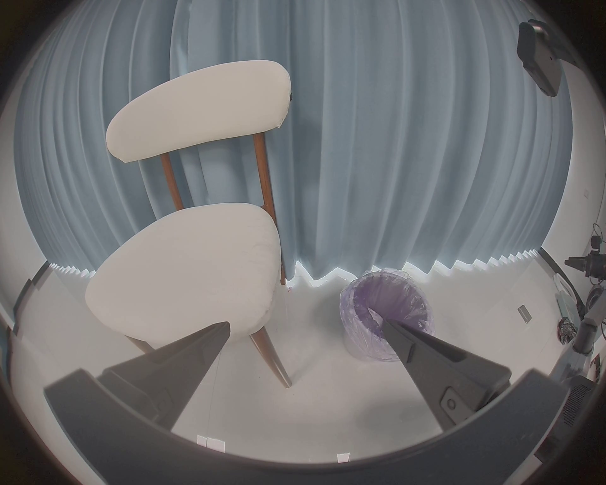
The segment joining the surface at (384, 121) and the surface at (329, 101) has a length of 6.6 inches.
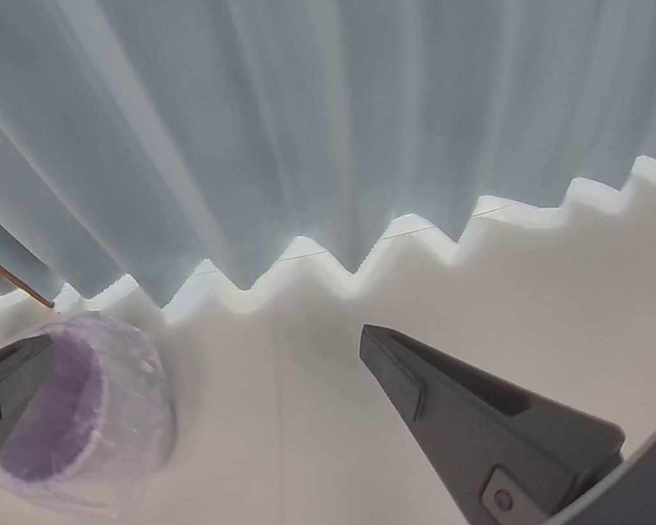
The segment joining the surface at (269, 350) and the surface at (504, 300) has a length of 16.0 inches.
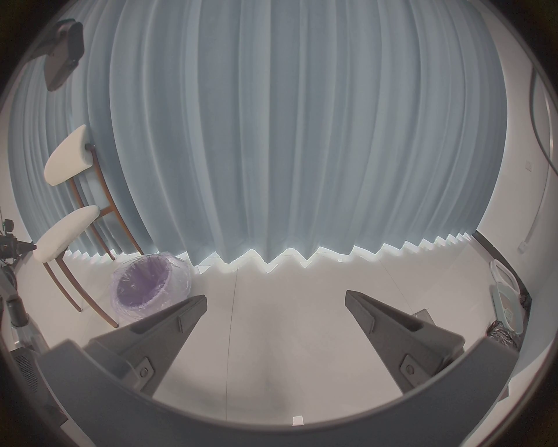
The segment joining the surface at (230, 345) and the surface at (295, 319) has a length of 10.1 inches.
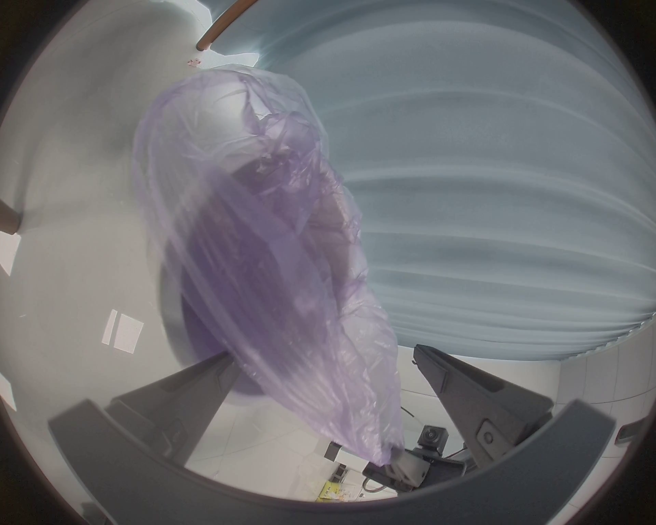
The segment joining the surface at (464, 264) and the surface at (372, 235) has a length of 12.3 inches.
